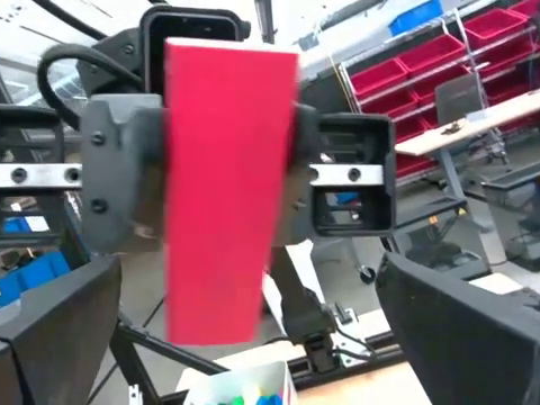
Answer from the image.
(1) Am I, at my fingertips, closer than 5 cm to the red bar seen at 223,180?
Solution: yes
